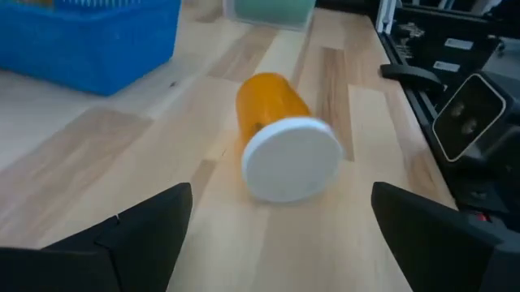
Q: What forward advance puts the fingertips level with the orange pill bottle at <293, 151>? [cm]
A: 1.5 cm
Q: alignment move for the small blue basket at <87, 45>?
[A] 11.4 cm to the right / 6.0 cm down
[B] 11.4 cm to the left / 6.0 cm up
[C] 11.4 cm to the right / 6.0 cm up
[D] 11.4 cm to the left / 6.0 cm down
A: [B] 11.4 cm to the left / 6.0 cm up
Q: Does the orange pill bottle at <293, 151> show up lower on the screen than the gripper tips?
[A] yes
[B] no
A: [B] no
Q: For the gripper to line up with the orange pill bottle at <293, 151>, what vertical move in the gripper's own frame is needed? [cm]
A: 1.4 cm up
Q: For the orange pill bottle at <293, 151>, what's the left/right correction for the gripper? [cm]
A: 0.4 cm to the right
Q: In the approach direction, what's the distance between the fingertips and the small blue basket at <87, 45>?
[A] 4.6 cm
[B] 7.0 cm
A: [B] 7.0 cm
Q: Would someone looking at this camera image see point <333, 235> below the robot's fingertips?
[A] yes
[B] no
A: [A] yes
